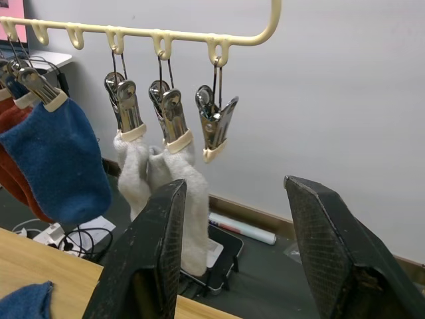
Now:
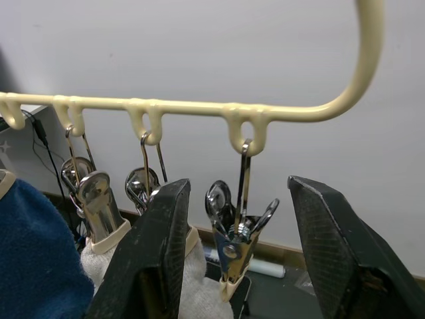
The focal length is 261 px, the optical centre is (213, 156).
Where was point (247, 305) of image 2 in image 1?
[237, 263]
